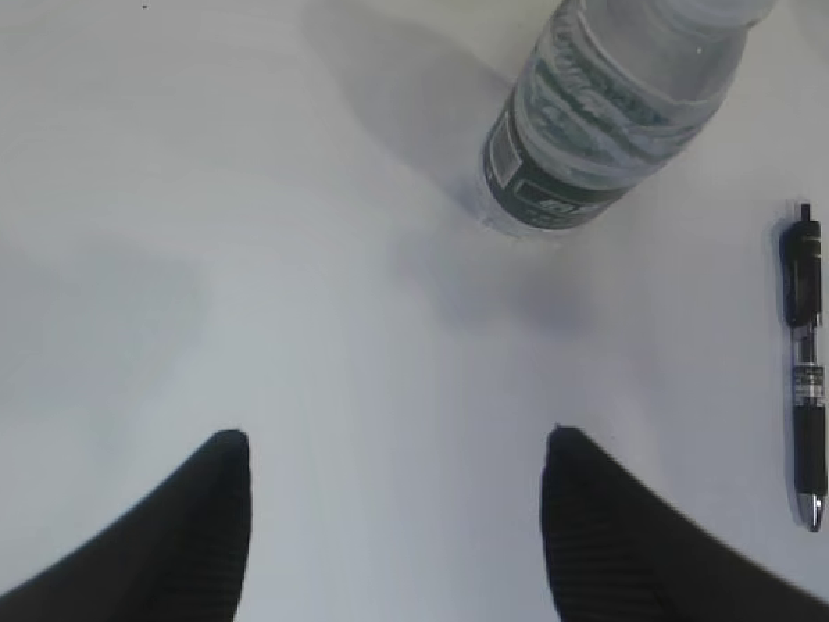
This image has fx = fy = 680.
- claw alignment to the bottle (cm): right by 6.1, up by 6.4
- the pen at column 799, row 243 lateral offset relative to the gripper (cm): right by 17.8
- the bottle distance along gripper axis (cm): 8.9
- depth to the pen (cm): 30.2
